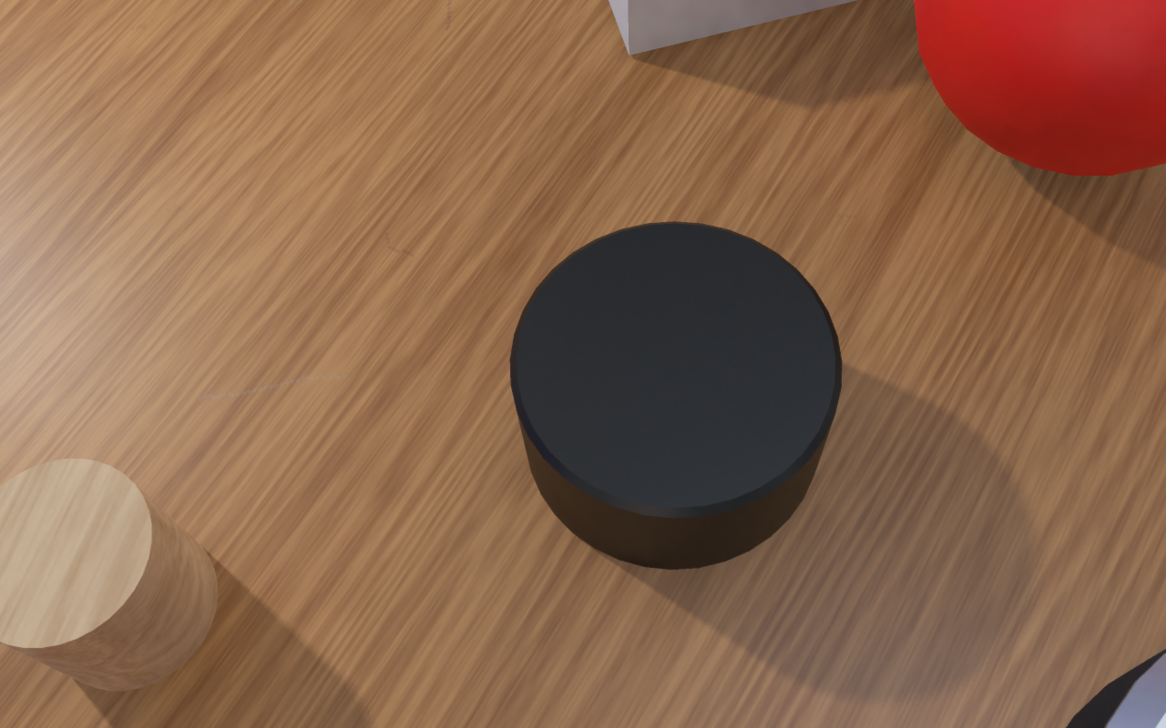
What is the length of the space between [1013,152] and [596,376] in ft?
0.295

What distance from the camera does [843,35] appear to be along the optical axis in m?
0.248

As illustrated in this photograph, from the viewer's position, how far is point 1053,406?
0.684ft

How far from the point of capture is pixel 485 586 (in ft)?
0.652

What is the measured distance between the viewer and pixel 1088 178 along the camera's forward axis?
22.9 cm

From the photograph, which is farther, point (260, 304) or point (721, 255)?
point (260, 304)

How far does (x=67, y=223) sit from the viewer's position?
0.236 m

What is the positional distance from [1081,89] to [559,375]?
0.095 m

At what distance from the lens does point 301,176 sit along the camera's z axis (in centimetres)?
23.8

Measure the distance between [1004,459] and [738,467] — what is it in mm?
57

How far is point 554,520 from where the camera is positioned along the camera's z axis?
20.3 cm

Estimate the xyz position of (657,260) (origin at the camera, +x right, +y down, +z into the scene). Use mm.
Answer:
(12, -17, 193)

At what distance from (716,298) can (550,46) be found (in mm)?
88

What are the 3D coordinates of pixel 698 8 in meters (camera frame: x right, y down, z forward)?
(0.023, -0.072, 0.240)

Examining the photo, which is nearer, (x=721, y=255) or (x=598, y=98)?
(x=721, y=255)

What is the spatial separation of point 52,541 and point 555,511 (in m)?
0.077

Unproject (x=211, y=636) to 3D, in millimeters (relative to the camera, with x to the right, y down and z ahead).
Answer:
(-61, 45, 197)

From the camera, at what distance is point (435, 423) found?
8.37 inches

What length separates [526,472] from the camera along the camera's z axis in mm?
208

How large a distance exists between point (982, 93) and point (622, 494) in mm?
95
